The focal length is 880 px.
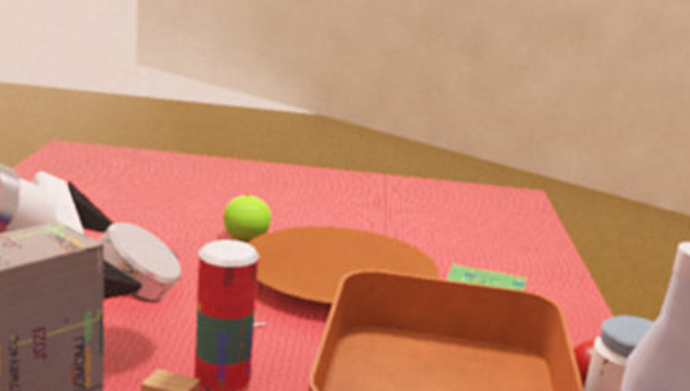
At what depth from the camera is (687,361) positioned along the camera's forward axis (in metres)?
0.60

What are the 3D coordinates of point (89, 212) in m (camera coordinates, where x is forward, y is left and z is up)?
(0.847, 0.249, -0.017)

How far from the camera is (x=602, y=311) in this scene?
1055mm

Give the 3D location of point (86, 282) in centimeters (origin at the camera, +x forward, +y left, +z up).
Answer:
(58.2, 17.4, -5.9)

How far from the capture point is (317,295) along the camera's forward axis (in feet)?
3.31

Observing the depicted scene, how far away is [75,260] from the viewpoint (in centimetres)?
57.1

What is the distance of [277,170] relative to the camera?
4.857 ft

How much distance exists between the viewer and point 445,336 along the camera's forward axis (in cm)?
94.3

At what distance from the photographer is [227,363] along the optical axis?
30.67 inches

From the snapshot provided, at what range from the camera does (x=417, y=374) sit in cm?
85.8

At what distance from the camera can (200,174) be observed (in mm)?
1414

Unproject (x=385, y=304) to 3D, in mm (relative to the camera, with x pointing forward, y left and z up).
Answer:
(941, -43, -118)
